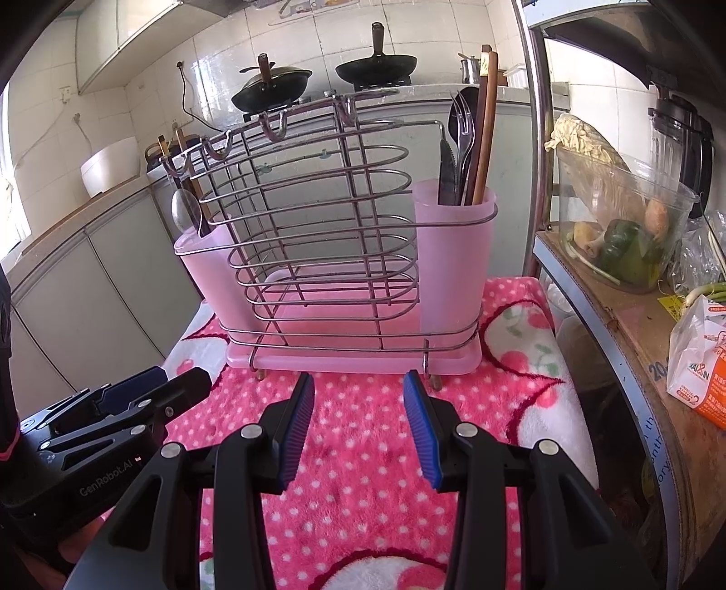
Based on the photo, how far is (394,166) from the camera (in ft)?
2.508

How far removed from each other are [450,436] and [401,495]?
0.145 m

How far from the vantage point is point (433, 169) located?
760 mm

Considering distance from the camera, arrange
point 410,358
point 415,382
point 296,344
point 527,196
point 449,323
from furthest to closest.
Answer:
point 527,196 → point 296,344 → point 410,358 → point 449,323 → point 415,382

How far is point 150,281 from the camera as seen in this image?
2.701 ft

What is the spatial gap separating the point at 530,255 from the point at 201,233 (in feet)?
1.630

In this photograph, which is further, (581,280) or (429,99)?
(429,99)

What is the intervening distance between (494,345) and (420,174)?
0.678 metres

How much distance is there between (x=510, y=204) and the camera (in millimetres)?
799

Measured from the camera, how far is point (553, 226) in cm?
37.6

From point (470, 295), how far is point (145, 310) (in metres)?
1.048

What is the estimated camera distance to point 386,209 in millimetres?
859

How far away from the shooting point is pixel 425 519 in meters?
0.158

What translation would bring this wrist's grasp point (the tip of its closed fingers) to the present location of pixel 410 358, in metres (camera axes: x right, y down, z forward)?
(0.041, 0.006, 0.110)

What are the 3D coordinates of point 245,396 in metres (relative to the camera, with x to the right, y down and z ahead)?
(-0.128, 0.095, 0.277)

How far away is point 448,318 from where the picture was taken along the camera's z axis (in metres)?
0.213

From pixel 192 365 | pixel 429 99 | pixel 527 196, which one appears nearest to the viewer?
pixel 192 365

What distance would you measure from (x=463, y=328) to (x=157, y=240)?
44.49 inches

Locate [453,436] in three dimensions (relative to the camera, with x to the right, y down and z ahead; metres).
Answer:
(0.028, 0.038, 0.075)

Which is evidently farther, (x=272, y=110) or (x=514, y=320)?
(x=272, y=110)

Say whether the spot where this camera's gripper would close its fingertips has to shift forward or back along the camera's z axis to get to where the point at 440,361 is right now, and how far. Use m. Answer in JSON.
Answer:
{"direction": "forward", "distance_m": 0.102}

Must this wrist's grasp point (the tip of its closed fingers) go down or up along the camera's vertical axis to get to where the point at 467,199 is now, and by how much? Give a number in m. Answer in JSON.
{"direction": "up", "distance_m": 0.117}

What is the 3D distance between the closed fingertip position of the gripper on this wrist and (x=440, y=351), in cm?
12.3

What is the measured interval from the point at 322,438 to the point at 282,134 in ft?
0.757

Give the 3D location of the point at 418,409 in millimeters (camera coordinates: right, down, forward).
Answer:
(21, 37, 97)

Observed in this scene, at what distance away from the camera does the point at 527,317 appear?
0.924 feet

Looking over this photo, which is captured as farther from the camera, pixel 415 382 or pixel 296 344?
pixel 296 344
